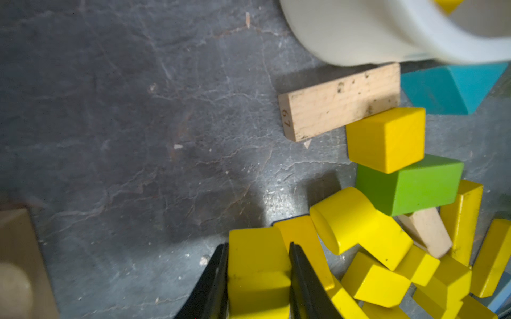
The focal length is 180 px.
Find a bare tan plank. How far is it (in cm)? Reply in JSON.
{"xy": [340, 101], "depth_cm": 9.9}
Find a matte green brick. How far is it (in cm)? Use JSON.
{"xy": [409, 185], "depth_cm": 10.6}
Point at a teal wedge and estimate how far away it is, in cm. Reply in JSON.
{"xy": [453, 88], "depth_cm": 10.4}
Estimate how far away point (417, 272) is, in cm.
14.0
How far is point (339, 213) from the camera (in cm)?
10.5
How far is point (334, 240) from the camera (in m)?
0.103
